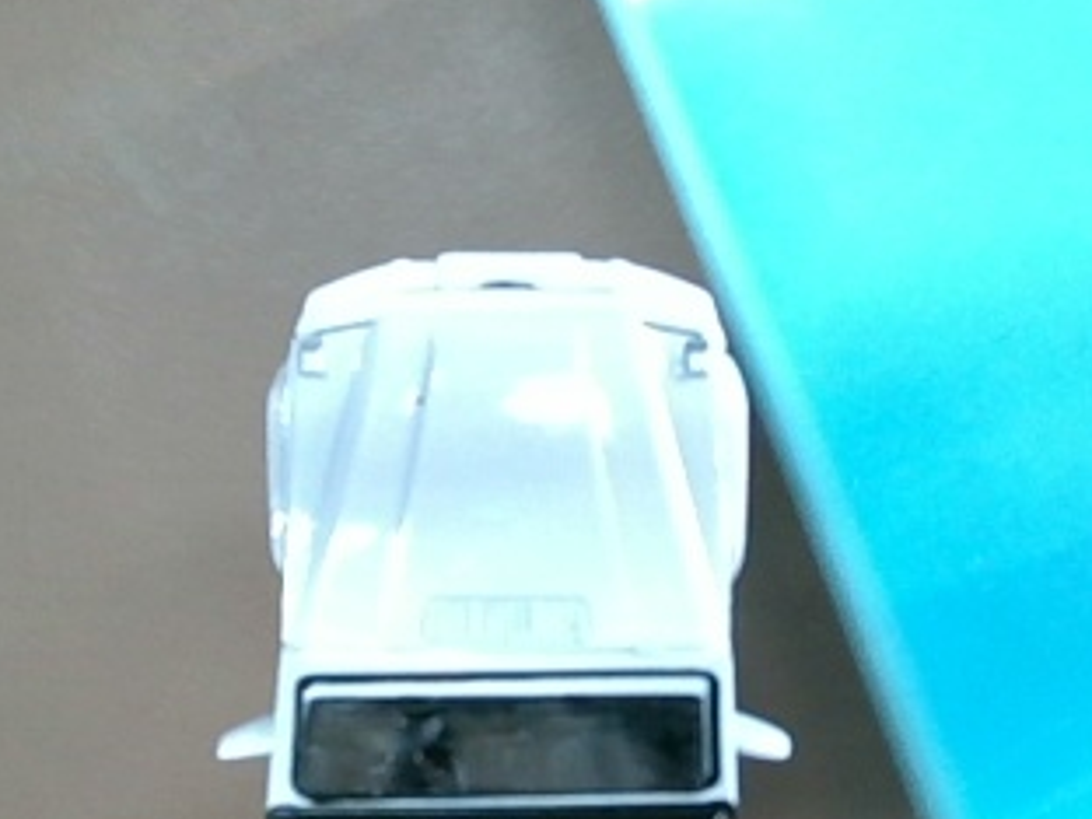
> check: width of the small white jeep toy < 2 cm? Reply YES or NO.
NO
> Find the depth of the small white jeep toy. Use cm.
14 cm
